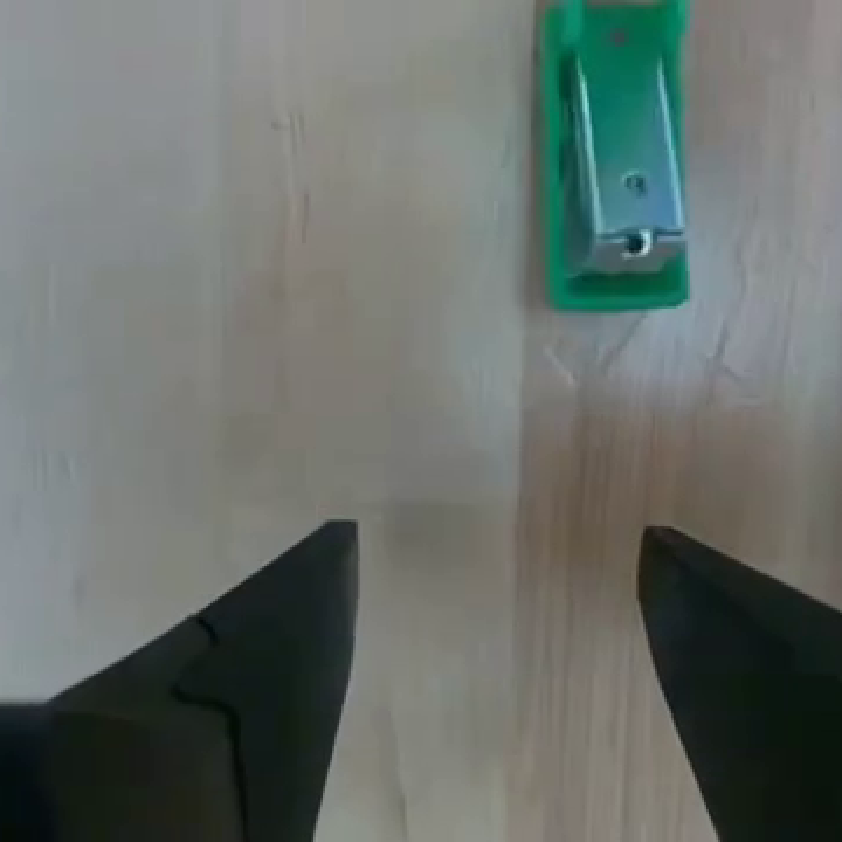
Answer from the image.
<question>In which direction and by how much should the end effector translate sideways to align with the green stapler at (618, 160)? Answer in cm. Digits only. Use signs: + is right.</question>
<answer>1.2</answer>
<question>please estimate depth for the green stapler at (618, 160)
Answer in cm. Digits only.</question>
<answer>8.9</answer>
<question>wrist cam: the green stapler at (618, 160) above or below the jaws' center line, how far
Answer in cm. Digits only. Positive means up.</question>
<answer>5.3</answer>
